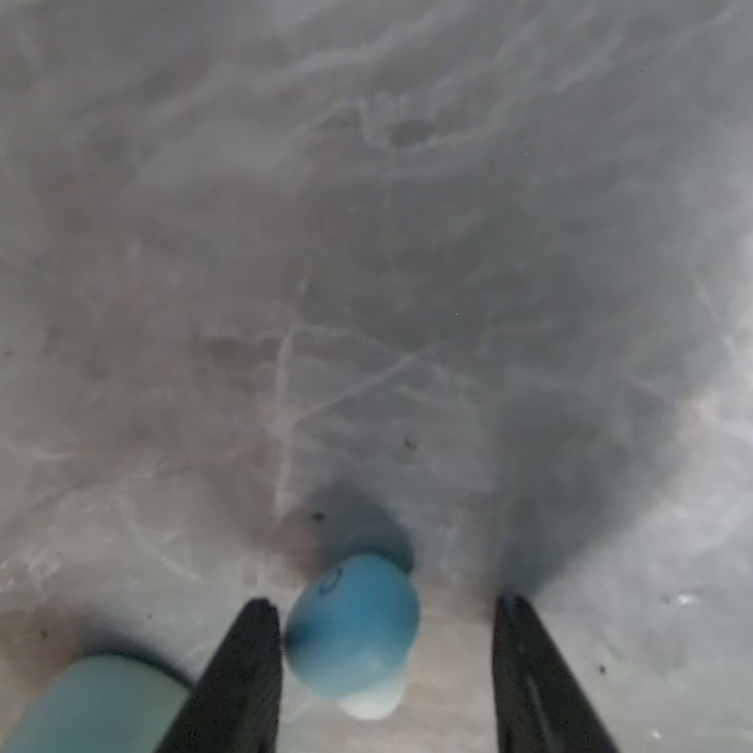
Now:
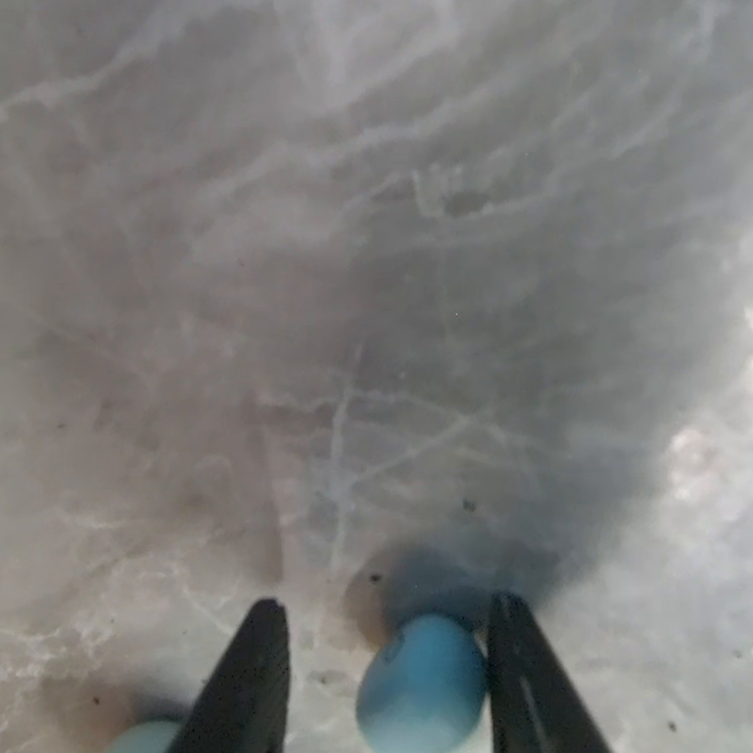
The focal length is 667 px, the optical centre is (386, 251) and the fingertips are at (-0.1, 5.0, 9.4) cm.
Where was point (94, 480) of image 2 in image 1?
[41, 410]
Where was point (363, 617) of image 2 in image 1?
[304, 555]
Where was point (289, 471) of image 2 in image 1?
[234, 406]
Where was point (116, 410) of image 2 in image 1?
[62, 338]
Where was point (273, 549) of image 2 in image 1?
[218, 485]
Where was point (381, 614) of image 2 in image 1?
[321, 552]
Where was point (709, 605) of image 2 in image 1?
[640, 550]
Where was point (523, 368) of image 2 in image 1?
[466, 306]
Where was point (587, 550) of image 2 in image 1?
[523, 493]
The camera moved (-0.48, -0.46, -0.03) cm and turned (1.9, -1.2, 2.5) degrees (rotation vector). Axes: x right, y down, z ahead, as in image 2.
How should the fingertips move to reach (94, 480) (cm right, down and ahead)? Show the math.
Match in image 1: (41, 410)
Lens distortion: small, but non-square pixels can throw off triangulation
Depth by eye ≈ 10.4 cm
Right of the camera ≈ -4.5 cm
Down from the camera ≈ 3.3 cm
Offset = (right, down, depth) − fingertips = (-4.5, 3.3, 10.4) − (-0.1, 5.0, 9.4) = (-4.4, -1.7, 1.0) cm
Would closing now pinch that exact spot? no
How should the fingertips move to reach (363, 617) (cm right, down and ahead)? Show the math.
Match in image 1: (304, 555)
Lens distortion: small, but non-square pixels can throw off triangulation
Depth by eye ≈ 10.2 cm
Right of the camera ≈ -0.3 cm
Down from the camera ≈ 5.2 cm
Offset = (right, down, depth) − fingertips = (-0.3, 5.2, 10.2) − (-0.1, 5.0, 9.4) = (-0.2, 0.2, 0.8) cm
Would closing now pinch that exact spot? maybe
